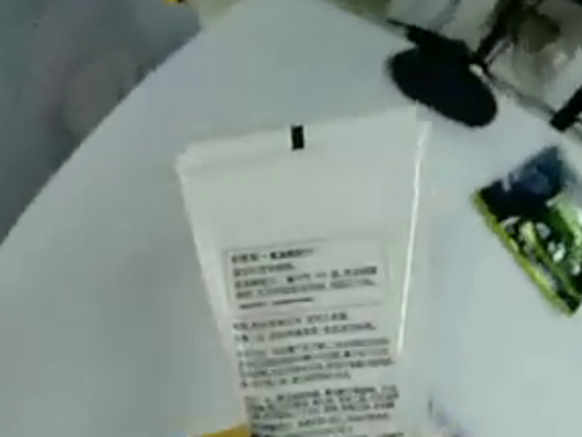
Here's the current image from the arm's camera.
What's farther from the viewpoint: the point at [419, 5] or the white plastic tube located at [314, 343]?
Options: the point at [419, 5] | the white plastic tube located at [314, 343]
the point at [419, 5]
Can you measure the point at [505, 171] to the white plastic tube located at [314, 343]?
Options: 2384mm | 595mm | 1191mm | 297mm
297mm
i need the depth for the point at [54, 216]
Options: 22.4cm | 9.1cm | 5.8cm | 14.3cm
22.4cm
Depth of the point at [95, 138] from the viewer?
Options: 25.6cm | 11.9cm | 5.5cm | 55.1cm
25.6cm
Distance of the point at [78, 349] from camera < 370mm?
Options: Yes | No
Yes
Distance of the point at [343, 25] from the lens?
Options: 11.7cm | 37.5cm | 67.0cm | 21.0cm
37.5cm
